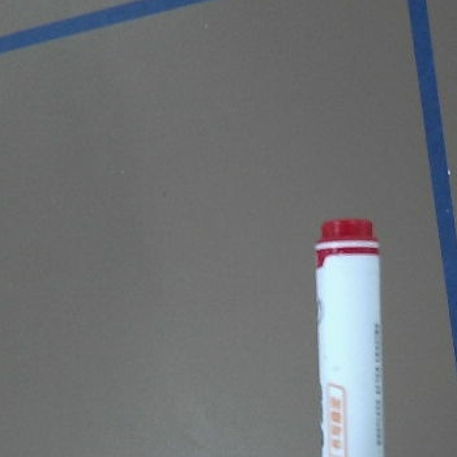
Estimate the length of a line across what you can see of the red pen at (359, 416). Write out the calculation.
Real span ≈ 1.3 cm
Edges: (321, 417), (383, 416)
Span in pixels = √((383 - 321)² + (417 - 416)²) = 62 px
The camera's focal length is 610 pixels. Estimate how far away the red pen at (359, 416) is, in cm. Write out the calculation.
Distance from the camera = focal length × real span / span in pixels = 610 × 1.3 / 62 = 12.8 cm
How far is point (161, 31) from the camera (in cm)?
36.4
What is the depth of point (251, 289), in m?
0.386
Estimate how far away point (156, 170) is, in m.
0.382
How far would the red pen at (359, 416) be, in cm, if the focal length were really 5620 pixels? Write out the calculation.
Distance from the camera = focal length × real span / span in pixels = 5620 × 1.3 / 62 = 117.8 cm
